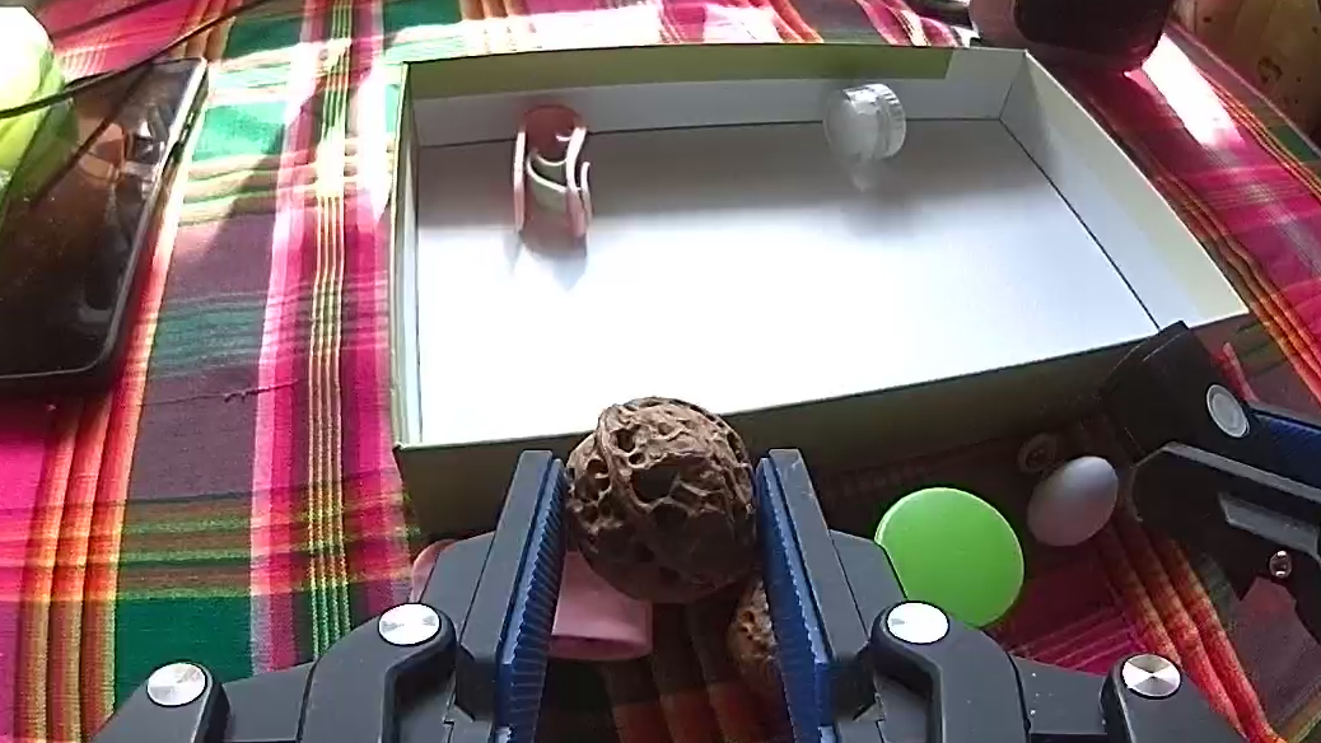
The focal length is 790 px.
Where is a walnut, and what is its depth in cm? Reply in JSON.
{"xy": [662, 520], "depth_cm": 10.3}
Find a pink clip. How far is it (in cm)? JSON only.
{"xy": [549, 171], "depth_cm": 23.8}
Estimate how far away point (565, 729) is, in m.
0.14
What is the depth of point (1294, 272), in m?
0.27
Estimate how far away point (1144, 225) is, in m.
0.24
